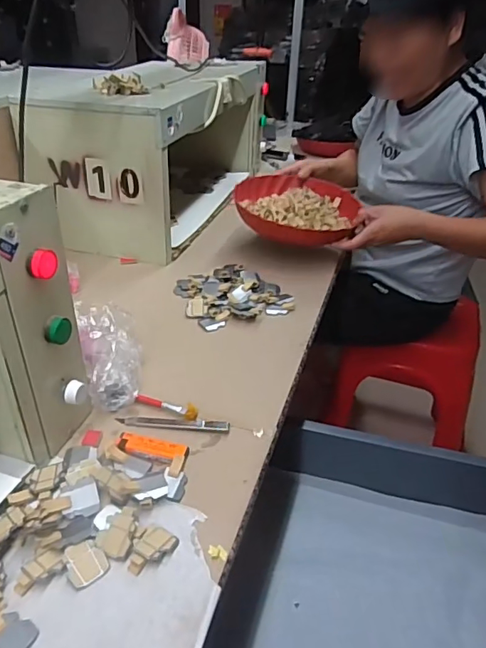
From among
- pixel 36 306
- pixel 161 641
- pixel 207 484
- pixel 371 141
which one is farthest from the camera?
pixel 371 141

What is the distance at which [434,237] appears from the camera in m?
0.917

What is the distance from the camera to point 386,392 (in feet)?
5.573

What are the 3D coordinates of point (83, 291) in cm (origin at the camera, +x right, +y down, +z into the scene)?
(-27.2, -5.5, 85.0)

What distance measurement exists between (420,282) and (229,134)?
2.067ft

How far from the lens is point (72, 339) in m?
0.546

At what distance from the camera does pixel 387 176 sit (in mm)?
1056

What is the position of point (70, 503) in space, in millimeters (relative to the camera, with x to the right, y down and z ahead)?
(-169, 177, 487)

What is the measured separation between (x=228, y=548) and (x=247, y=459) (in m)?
0.109

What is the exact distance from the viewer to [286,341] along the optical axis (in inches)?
30.27

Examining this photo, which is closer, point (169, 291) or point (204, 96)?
point (169, 291)

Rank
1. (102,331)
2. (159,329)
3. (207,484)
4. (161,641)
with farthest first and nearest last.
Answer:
(159,329), (102,331), (207,484), (161,641)

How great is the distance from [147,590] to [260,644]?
0.911 ft

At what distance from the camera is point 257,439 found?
22.91 inches

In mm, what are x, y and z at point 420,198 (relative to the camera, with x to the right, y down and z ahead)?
(343, -244, 1012)

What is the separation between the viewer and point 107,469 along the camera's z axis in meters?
0.516

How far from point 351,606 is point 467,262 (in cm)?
72.5

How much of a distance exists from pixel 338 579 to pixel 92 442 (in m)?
0.394

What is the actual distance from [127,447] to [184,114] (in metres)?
0.630

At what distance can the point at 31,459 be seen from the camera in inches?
20.39

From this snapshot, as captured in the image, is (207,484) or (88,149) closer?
(207,484)

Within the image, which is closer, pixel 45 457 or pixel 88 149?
pixel 45 457

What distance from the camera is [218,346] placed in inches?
29.28
